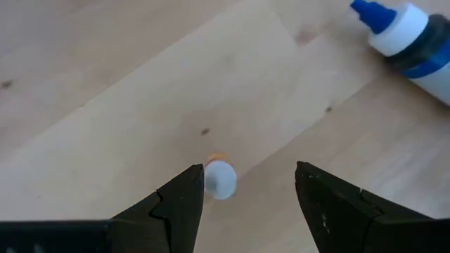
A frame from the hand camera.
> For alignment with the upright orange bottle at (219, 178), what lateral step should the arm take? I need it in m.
0.014 m left
